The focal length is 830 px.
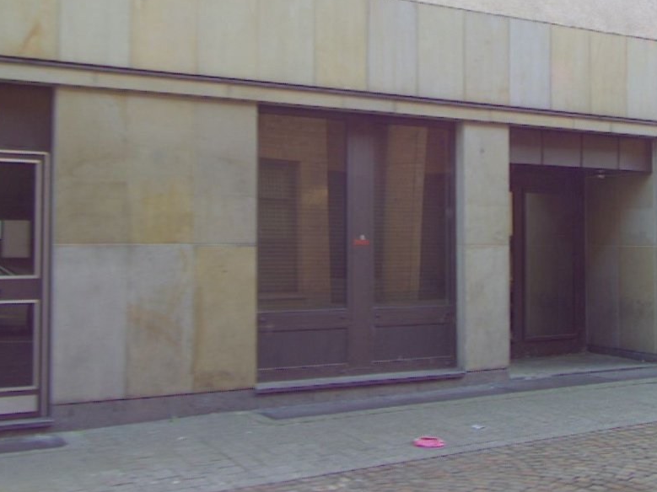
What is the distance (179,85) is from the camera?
7269 mm

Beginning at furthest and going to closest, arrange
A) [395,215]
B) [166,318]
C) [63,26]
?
1. [395,215]
2. [166,318]
3. [63,26]

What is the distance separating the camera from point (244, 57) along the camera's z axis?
25.0ft

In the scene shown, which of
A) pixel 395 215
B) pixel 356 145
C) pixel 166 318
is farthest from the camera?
pixel 395 215

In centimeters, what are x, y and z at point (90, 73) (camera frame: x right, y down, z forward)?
(-201, -140, 687)

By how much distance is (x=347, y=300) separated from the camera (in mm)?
8394

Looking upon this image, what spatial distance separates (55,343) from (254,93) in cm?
276

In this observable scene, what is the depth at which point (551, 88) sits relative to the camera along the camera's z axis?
9.48 m

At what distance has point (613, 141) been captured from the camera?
33.1 feet

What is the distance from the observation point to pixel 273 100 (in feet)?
25.9

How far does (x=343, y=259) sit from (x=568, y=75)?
3542 millimetres

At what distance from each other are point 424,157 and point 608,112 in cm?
239

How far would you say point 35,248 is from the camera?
22.6 ft

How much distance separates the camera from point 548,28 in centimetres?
943

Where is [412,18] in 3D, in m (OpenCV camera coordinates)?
(0.86, -2.26, 8.48)

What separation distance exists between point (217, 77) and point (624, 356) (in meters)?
6.17

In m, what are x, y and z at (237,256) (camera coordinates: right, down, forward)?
(-0.84, 0.09, 7.60)

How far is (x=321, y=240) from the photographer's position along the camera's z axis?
28.1 feet

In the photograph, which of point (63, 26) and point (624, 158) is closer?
point (63, 26)

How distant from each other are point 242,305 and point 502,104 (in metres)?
3.68

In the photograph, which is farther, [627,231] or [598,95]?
[627,231]

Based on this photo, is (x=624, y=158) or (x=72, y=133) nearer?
(x=72, y=133)

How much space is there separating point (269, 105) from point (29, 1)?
2345 millimetres
